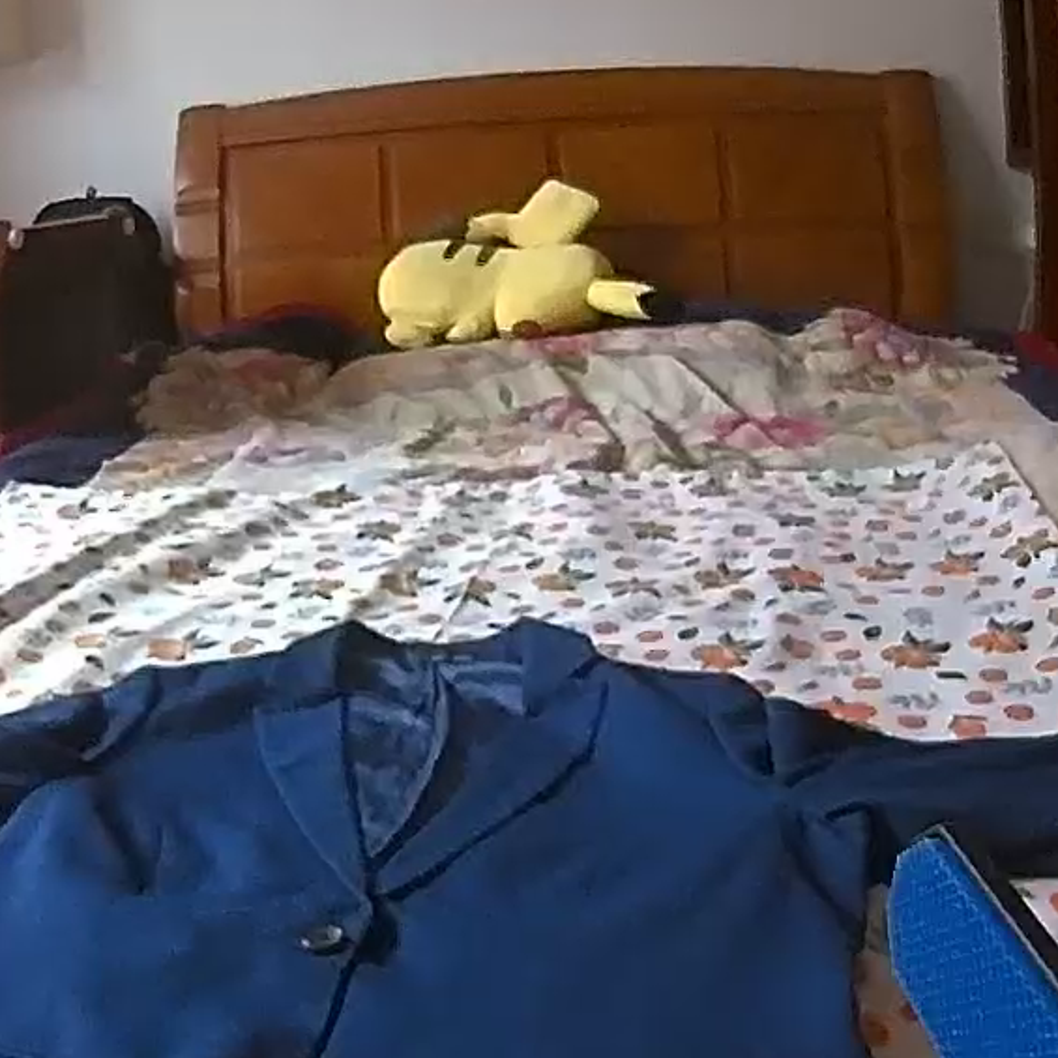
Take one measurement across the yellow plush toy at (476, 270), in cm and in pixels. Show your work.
True size: about 37.3 cm
Edges: (379, 288), (593, 249)
Apparent size = sqrt((593 - 379)^2 + (288 - 249)^2) = 218 px
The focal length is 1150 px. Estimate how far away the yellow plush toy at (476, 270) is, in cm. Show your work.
Depth = focal length * true size / apparent size = 1150 * 37.3 / 218 = 196.8 cm
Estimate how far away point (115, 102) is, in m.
2.232
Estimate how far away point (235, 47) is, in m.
2.171
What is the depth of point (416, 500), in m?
1.254
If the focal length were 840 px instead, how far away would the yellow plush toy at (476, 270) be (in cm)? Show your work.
Depth = focal length * true size / apparent size = 840 * 37.3 / 218 = 143.7 cm
